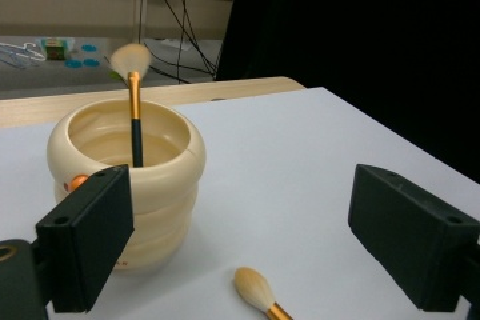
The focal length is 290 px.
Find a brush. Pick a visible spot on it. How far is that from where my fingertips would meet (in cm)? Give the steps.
Where the fingertips would meet: pixel (243, 179), depth ≈ 11.4 cm
Brush: pixel (251, 283), depth ≈ 21.6 cm
Forward = object depth - fingertip depth = 21.6 - 11.4 = 10.2 cm
Right of the fingertips ≈ 1.5 cm
Down from the fingertips ≈ 8.4 cm
Distance = √(forward² + right² + down²) = √(10.2² + 1.5² + 8.4²) = 13.3 cm
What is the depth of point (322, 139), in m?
0.441
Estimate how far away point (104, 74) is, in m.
1.868
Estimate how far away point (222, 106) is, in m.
0.456
